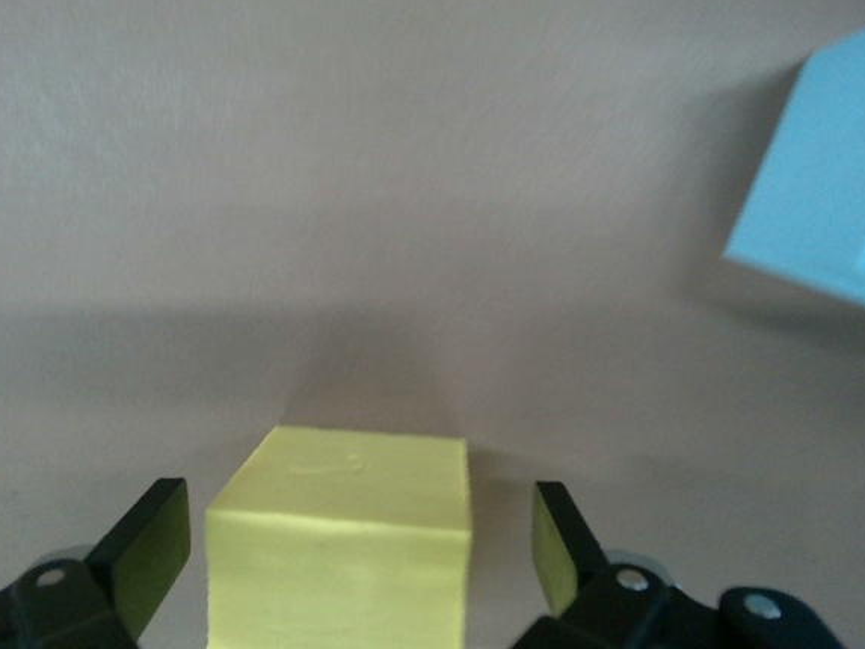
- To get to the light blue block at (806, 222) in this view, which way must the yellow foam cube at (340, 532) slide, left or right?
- Right
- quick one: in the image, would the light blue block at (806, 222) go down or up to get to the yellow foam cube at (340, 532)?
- Down
